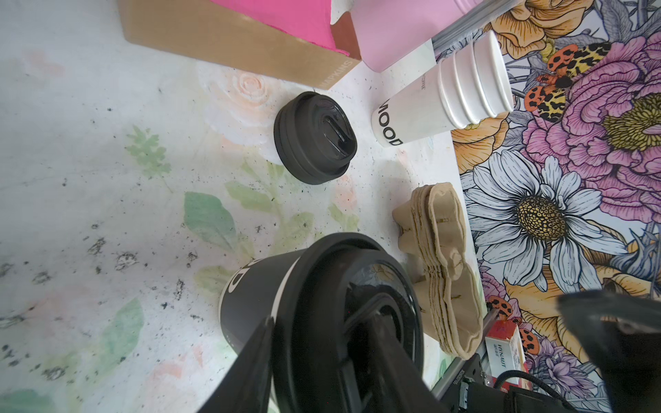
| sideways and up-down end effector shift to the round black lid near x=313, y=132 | left 0.4 in and up 1.7 in |
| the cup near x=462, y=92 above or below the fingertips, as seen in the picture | above |
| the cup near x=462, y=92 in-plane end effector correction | right 6.2 in and up 2.8 in |
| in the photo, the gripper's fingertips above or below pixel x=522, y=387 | above |
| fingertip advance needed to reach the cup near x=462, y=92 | 8.7 in |
